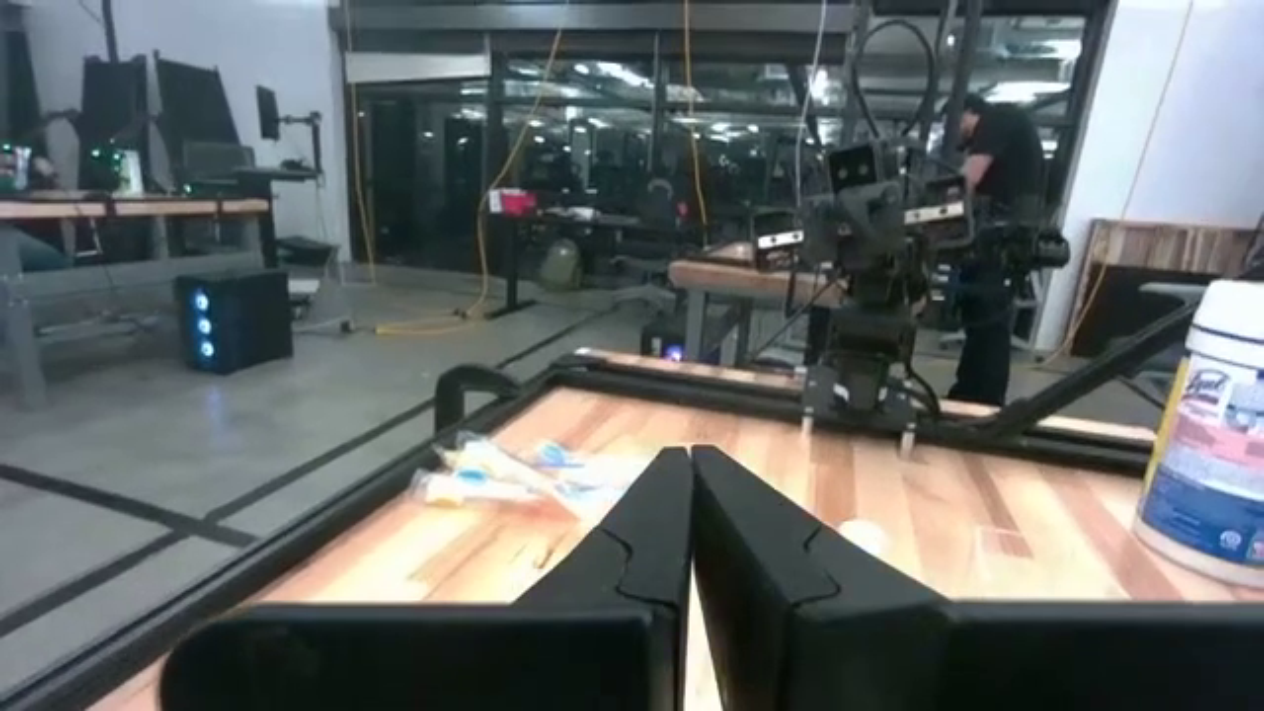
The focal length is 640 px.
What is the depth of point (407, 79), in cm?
504.9
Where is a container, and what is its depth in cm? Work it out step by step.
Position in the image: (1199, 512)
Edge pixels: (1198, 311), (1198, 569)
Size in pixels = 569 - 311 = 258 px
Physical size ≈ 19.6 cm
Depth = focal length · physical size / size in pixels = 640 · 19.6 / 258 = 48.6 cm
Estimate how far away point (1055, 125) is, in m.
4.417
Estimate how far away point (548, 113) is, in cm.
494.6
